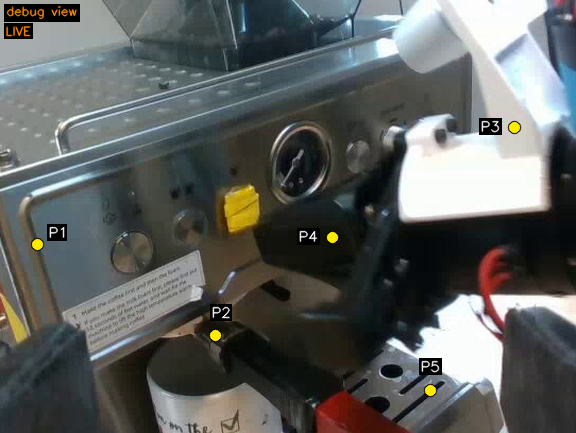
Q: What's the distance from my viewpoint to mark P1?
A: 0.258 m.
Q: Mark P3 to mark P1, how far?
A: ~0.188 m
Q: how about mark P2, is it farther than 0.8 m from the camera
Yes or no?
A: no
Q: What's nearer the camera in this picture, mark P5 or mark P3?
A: Going with mark P3.
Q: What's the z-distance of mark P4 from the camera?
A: Somewhere near 0.273 m.
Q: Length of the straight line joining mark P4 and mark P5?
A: Somewhere around 0.279 m.
